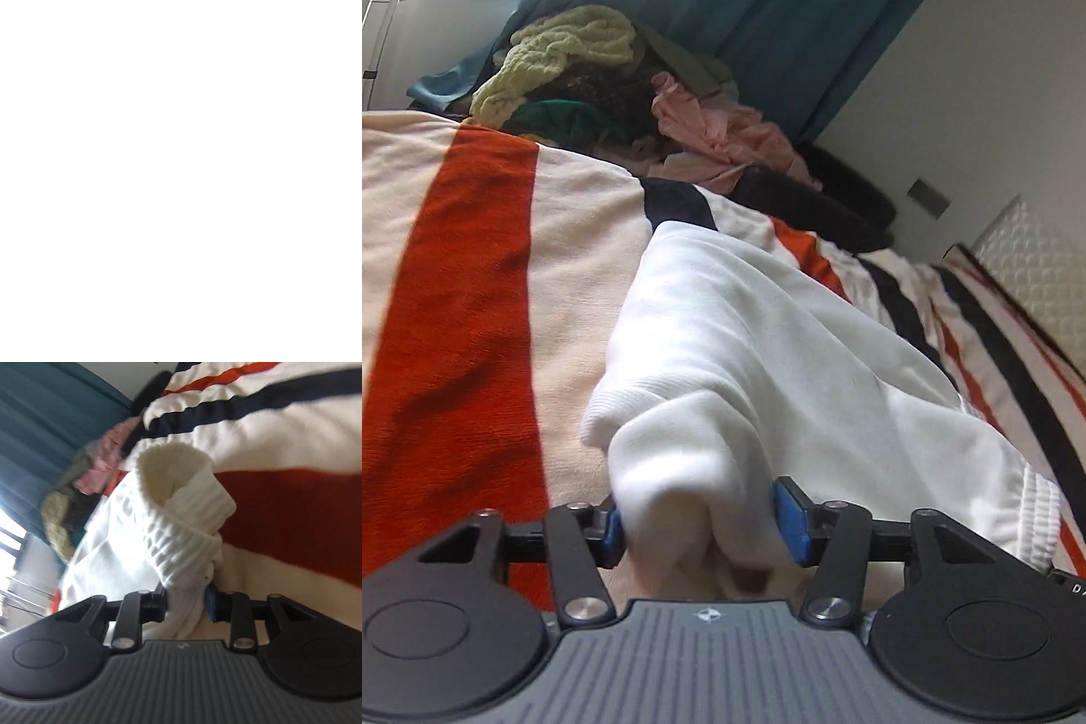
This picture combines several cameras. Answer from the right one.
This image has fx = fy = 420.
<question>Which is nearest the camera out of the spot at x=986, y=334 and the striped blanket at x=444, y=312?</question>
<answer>Pretty sure it's the striped blanket at x=444, y=312.</answer>
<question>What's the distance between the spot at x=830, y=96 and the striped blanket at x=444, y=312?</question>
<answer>That's roughly 2026 mm.</answer>
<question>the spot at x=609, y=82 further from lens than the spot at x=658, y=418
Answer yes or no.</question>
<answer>yes</answer>
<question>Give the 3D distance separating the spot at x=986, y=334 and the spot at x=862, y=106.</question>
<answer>About 1433 mm.</answer>
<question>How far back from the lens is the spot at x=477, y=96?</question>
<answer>That's 777 mm.</answer>
